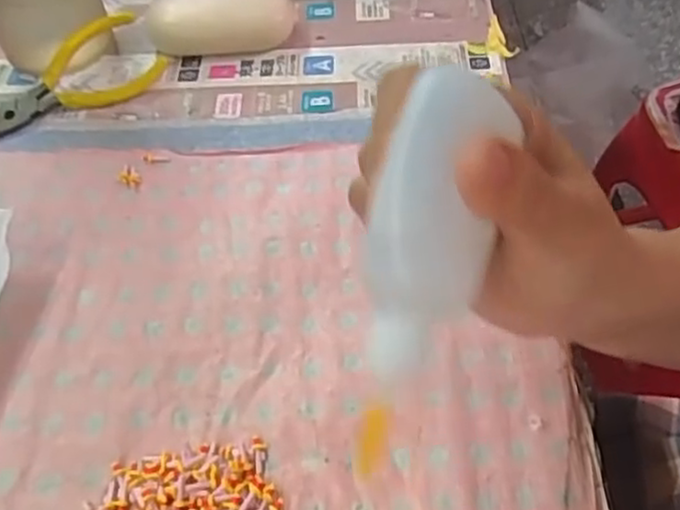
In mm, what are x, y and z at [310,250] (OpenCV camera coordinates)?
(-14, -3, 385)

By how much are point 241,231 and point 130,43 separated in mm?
195

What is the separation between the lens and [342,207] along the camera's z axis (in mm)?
403

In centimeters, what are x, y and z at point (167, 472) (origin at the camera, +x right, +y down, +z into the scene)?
(-6.9, 8.8, 31.2)

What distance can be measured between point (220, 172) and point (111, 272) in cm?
8.4

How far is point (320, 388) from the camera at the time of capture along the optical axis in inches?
13.17

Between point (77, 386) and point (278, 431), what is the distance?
98 mm

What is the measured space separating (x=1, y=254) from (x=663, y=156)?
74.9cm

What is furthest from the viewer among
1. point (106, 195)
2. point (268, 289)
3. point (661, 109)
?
point (661, 109)

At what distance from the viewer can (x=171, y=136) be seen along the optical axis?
450mm

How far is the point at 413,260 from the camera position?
0.594 feet

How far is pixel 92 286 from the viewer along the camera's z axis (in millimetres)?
384

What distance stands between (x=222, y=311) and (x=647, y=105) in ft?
2.290

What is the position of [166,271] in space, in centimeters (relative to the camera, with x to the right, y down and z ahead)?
(-8.8, 0.7, 38.5)

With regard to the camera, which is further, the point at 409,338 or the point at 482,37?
the point at 482,37

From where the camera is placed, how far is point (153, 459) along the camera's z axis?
321 millimetres

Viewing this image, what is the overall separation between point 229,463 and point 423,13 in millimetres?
346

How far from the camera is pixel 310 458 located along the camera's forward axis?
0.316 m

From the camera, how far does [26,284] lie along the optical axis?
0.385m

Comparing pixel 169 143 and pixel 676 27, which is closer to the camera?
pixel 169 143

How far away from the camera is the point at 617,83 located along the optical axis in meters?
1.293

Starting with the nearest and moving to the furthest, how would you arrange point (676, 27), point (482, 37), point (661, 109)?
point (482, 37) < point (661, 109) < point (676, 27)
